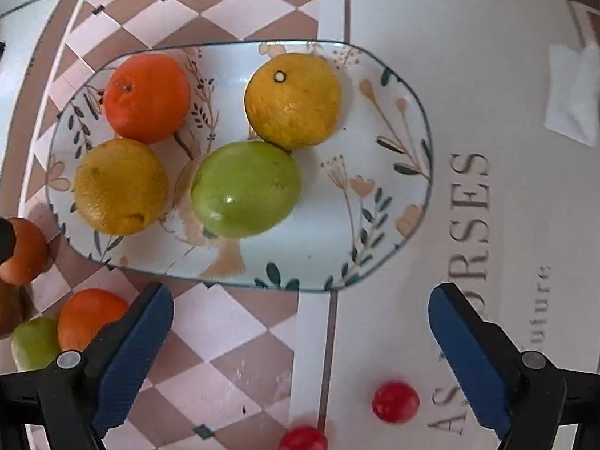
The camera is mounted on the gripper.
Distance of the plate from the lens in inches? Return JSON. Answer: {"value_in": 8.7}
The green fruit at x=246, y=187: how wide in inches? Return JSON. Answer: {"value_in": 2.4}
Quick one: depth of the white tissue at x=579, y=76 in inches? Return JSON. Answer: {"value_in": 8.0}
